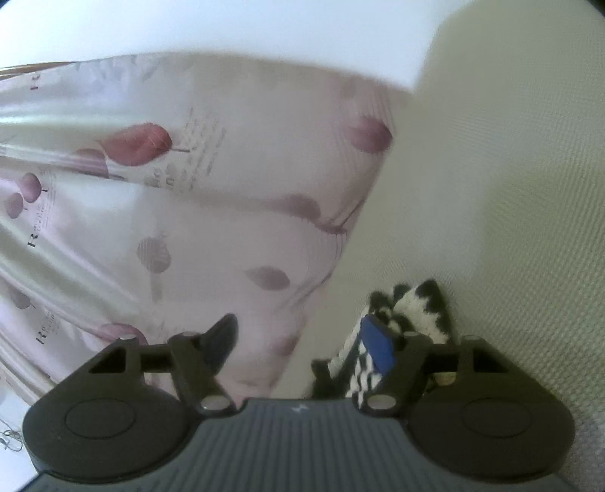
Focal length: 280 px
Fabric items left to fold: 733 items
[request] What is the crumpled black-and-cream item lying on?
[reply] It is lying on the large textured surface.
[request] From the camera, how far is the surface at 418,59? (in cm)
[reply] Around 32.3 cm
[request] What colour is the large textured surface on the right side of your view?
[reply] Beige
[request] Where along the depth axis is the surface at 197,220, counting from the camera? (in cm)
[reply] Around 46.2 cm
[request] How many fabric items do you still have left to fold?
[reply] 733 items
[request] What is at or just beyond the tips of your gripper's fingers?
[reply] A patterned piece of fabric
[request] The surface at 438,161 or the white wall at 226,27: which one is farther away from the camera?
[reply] The white wall at 226,27
